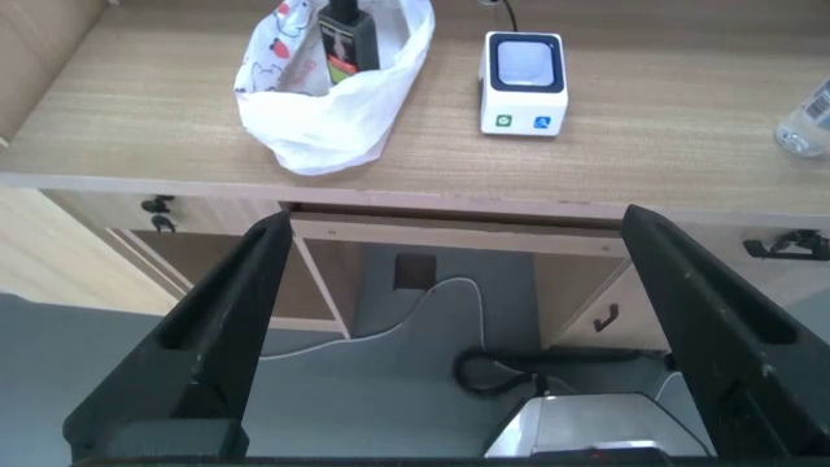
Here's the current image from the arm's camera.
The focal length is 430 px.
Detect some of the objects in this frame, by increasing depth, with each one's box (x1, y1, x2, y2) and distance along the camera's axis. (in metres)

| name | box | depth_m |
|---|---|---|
| white plastic bag | [235, 0, 434, 175] | 0.417 |
| black bottle | [319, 0, 380, 84] | 0.479 |
| white square device | [479, 31, 568, 136] | 0.493 |
| clear plastic bottle | [774, 79, 830, 158] | 0.496 |

